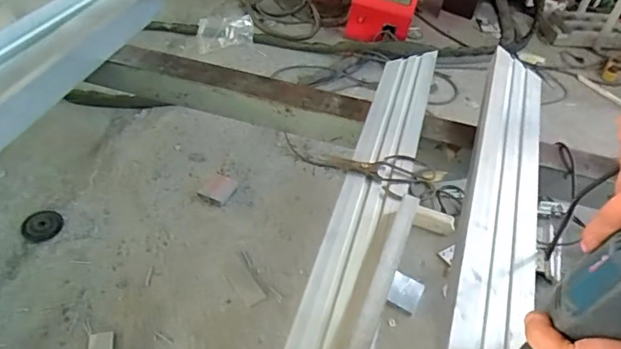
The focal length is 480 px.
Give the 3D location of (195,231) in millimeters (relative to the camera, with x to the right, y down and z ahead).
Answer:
(-308, 153, 1294)

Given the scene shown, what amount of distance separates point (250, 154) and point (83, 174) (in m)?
0.492

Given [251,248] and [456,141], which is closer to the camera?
[456,141]

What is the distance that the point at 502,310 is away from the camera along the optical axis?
62.1 centimetres

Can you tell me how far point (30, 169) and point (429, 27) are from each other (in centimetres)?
176.8

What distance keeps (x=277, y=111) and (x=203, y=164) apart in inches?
21.04

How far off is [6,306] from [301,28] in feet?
5.018

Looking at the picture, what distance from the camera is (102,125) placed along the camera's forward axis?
1.609 m

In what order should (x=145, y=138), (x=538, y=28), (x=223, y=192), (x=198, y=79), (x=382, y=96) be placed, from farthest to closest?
(x=538, y=28) > (x=145, y=138) > (x=223, y=192) > (x=198, y=79) > (x=382, y=96)

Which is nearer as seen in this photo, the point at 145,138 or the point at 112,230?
the point at 112,230

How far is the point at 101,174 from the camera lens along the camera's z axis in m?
1.411

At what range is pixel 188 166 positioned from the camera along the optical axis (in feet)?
4.814

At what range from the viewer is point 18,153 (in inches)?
54.10

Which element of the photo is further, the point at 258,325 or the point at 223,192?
the point at 223,192

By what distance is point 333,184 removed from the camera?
147.5 cm

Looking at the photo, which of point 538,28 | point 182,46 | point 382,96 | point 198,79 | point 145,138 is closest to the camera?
point 382,96

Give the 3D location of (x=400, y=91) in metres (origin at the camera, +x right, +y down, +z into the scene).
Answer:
(0.179, -0.166, 0.966)

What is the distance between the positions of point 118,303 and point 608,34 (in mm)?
2422

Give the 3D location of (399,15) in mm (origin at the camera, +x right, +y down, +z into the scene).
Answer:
(376, -672, 2045)

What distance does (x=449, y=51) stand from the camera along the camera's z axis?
2083 mm

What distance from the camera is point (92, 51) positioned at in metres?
1.104

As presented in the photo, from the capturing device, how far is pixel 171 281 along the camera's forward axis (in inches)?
46.51

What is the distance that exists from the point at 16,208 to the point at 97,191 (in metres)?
0.226
